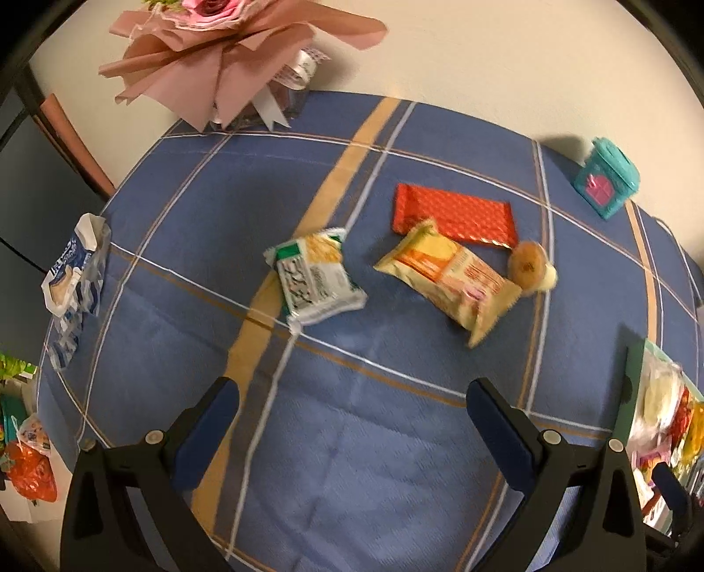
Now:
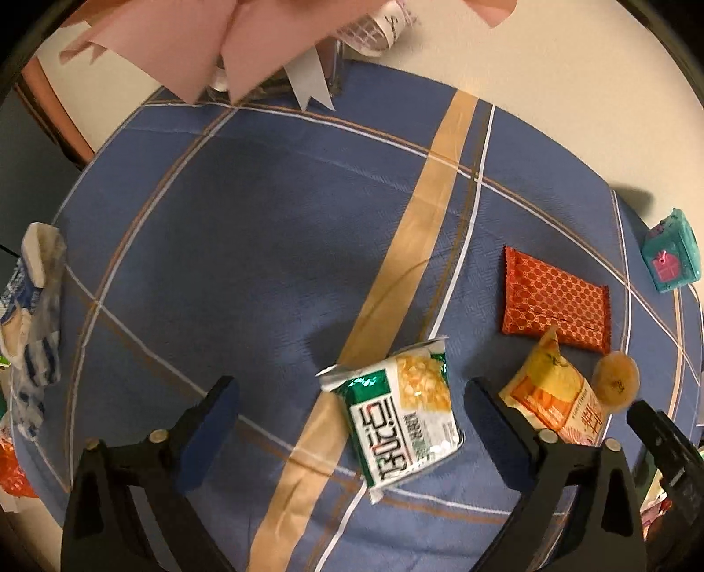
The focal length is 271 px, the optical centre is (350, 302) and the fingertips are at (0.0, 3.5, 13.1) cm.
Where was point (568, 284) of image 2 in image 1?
[458, 200]
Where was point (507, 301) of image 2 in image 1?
[397, 212]
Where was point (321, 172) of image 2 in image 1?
[278, 164]
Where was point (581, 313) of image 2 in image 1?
[474, 217]
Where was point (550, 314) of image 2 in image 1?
[438, 218]
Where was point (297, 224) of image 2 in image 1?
[262, 192]
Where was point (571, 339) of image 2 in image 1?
[465, 235]
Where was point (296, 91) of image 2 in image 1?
[264, 119]
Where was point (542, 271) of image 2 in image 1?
[430, 193]
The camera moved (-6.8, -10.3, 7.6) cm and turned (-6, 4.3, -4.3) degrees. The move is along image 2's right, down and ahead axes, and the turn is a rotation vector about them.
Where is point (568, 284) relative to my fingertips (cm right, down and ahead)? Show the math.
Same point in image 1: (458, 200)
Lens distortion: too large to triangulate
Depth by eye ≈ 15.5 cm
Right of the camera ≈ 16.3 cm
Down from the camera ≈ -1.3 cm
From the fingertips = (right, down, depth) - fingertips = (16.3, -1.3, 15.5) - (0.0, 3.5, 13.1) = (16.3, -4.8, 2.4) cm
Would closing now pinch that exact spot? no
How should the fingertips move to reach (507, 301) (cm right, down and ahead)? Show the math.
Same point in image 1: (397, 212)
Lens distortion: too large to triangulate
Depth by eye ≈ 15.4 cm
Right of the camera ≈ 10.1 cm
Down from the camera ≈ -0.1 cm
From the fingertips = (right, down, depth) - fingertips = (10.1, -0.1, 15.4) - (0.0, 3.5, 13.1) = (10.1, -3.6, 2.3) cm
Would closing now pinch that exact spot? no
